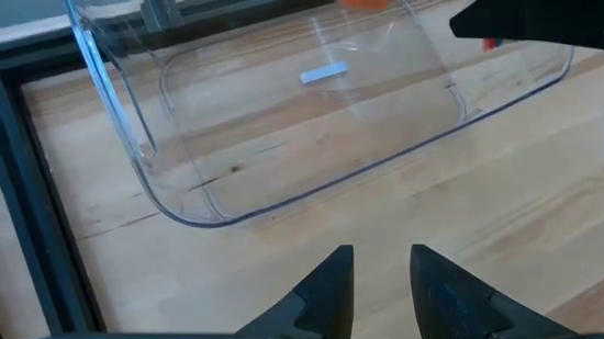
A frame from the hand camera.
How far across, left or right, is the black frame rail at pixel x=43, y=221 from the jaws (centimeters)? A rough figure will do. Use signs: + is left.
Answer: 21
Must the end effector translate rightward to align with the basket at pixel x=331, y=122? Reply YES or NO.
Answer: NO
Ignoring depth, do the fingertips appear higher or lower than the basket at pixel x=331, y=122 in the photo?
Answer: lower
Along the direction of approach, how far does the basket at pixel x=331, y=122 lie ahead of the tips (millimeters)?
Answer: 200
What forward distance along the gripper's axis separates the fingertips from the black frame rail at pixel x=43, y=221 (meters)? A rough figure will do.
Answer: 0.11
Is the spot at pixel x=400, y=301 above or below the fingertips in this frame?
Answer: below
